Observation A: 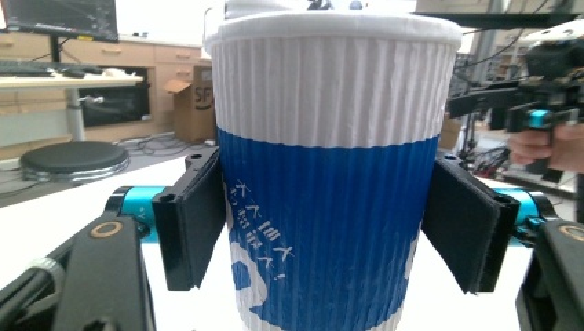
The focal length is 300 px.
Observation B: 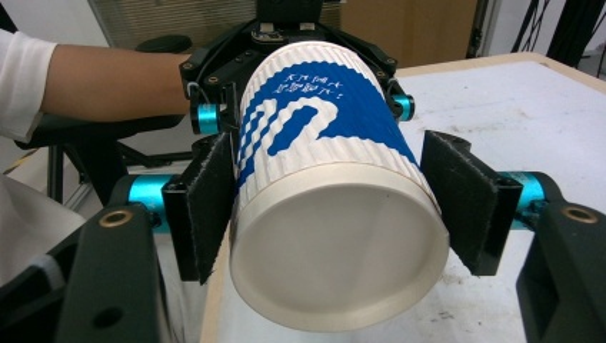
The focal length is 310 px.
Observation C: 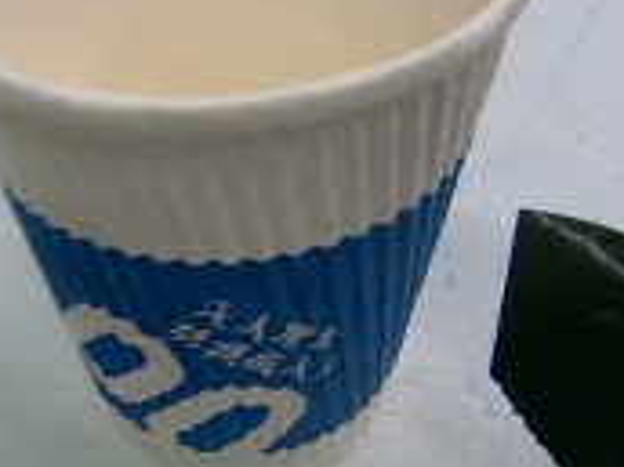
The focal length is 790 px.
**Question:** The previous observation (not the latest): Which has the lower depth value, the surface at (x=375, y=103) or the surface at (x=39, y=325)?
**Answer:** the surface at (x=39, y=325)

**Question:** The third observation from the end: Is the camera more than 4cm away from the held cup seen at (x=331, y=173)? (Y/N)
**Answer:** Y

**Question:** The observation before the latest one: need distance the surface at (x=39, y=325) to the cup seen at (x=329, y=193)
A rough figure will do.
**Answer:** They're about 6cm apart.

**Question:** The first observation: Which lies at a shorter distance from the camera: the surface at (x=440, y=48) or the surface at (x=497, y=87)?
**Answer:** The surface at (x=440, y=48).

